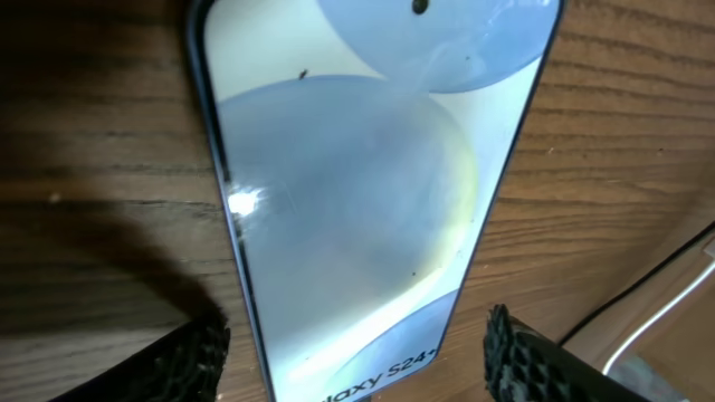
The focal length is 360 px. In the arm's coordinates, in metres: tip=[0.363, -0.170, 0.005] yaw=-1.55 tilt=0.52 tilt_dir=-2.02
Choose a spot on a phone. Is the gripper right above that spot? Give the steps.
Phone: pixel (365, 93)
Going straight down, the gripper lands at: (337, 297)
Error right in the picture ≈ 0.006 m
Error up in the picture ≈ 0.060 m
Picture right, in the arm's axes = (cos(yaw), sin(yaw)) = (cos(-1.55), sin(-1.55)) = (0.021, -1.000)
Picture up, in the arm's axes = (-sin(yaw), cos(yaw)) = (1.000, 0.021)
Move = error right × picture right + error up × picture up = 0.006 × (0.021, -1.000) + 0.060 × (1.000, 0.021) = (0.060, -0.005) m
Target = tip + move = (0.363, -0.170) + (0.060, -0.005) = (0.423, -0.175) m
Length of the move = √(0.060² + (-0.005)²) = 0.060 m
Lined up (within 0.02 m)? 0.060 ≥ 0.02, so no
